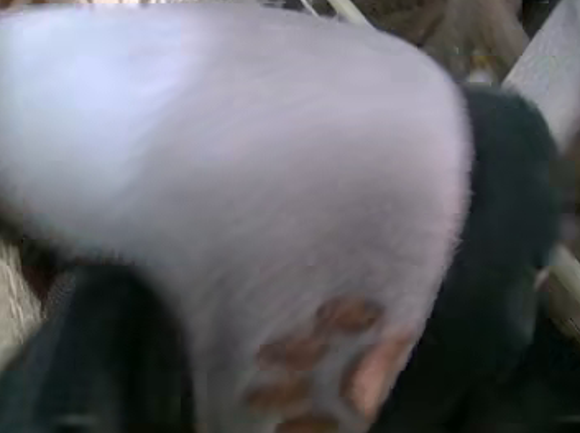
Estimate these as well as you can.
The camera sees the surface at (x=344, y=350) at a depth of 6.4 centimetres.
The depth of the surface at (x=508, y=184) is 6.7 centimetres.
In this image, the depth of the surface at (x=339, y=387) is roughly 6.7 centimetres.
